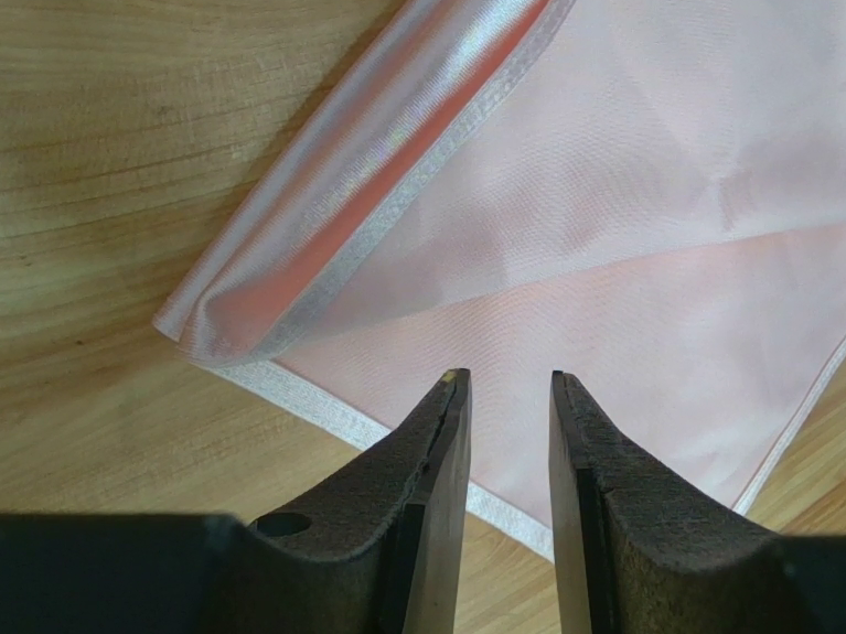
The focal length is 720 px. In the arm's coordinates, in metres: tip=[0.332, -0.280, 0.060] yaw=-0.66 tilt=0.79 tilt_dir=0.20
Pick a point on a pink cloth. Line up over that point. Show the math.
Pink cloth: pixel (628, 172)
Going straight down, the gripper lands at: (406, 321)
Offset right in the picture ≈ 0.073 m
Offset up in the picture ≈ 0.034 m
Picture right, in the arm's axes = (cos(yaw), sin(yaw)) = (cos(-0.66), sin(-0.66)) = (0.790, -0.613)
Picture up, in the arm's axes = (-sin(yaw), cos(yaw)) = (0.613, 0.790)
Move = offset right × picture right + offset up × picture up = 0.073 × (0.790, -0.613) + 0.034 × (0.613, 0.790) = (0.079, -0.018) m
Target = tip + move = (0.332, -0.280) + (0.079, -0.018) = (0.411, -0.298) m
Distance to move = √(0.079² + (-0.018)²) = 0.081 m
Lined up before the move (within 0.02 m)? 0.081 ≥ 0.02, so no
